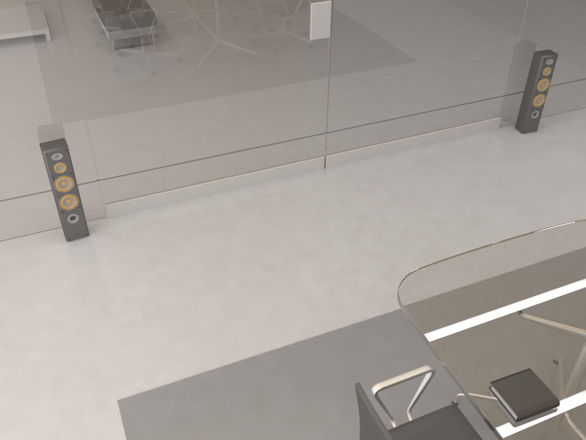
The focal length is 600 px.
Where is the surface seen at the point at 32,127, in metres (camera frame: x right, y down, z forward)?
(-1.61, -0.57, 3.69)

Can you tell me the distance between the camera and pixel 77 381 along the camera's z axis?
313 centimetres

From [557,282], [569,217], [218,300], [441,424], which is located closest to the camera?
[441,424]

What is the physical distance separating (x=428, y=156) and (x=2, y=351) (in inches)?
135

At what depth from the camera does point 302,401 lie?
120 inches

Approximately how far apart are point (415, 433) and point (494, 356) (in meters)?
0.44

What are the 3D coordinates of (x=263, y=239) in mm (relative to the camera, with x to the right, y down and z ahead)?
(-201, 129, 4083)

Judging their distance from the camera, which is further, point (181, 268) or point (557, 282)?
point (181, 268)

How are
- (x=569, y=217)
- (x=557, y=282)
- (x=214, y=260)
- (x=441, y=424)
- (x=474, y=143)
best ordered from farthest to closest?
(x=474, y=143)
(x=569, y=217)
(x=214, y=260)
(x=557, y=282)
(x=441, y=424)

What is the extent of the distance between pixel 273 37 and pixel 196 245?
1.48m

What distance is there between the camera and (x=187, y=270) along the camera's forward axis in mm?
3824

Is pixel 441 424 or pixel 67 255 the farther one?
pixel 67 255

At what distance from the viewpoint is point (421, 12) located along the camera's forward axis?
4.34 m

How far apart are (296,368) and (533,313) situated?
1.25 metres

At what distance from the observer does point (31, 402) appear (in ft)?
9.92

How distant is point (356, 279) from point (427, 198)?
107cm

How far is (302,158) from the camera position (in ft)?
15.3

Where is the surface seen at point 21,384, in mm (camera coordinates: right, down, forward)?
(-1405, 851, 3111)

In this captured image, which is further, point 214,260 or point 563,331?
point 214,260

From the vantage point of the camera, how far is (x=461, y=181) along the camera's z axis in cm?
467

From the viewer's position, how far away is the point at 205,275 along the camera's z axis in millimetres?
3791

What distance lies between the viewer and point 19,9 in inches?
129

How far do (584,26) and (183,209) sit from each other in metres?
3.68
